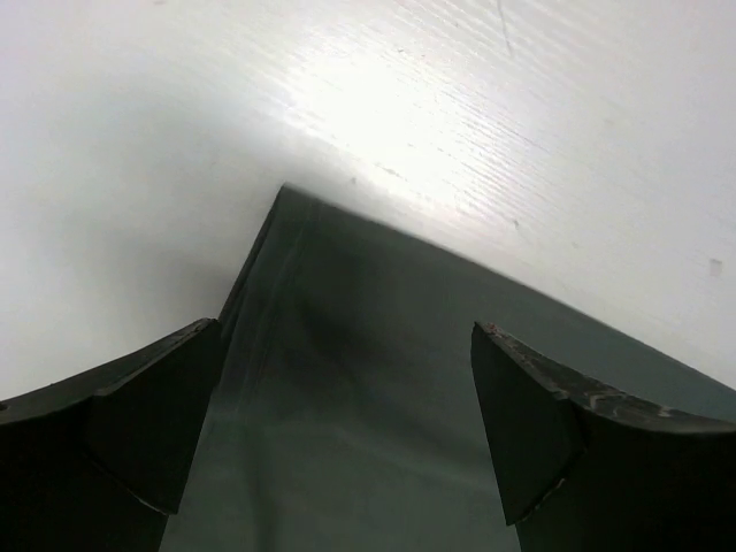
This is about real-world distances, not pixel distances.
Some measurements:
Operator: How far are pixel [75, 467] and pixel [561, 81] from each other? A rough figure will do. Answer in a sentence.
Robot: The straight-line distance between pixel [75, 467] and pixel [561, 81] is 254 mm.
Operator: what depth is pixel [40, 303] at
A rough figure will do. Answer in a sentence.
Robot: The distance from the camera to pixel [40, 303] comes out to 237 mm.
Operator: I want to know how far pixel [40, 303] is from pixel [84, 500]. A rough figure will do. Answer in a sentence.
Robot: The distance separating pixel [40, 303] and pixel [84, 500] is roughly 202 mm.
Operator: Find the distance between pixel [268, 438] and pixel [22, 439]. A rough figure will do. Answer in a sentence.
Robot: The distance separating pixel [268, 438] and pixel [22, 439] is roughly 216 mm.
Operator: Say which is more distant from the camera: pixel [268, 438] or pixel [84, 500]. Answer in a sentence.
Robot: Between pixel [268, 438] and pixel [84, 500], the greater distance from the camera belongs to pixel [268, 438].
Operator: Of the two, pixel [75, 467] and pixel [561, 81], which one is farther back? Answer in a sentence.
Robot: Of the pair pixel [75, 467] and pixel [561, 81], the one farther out is pixel [561, 81].
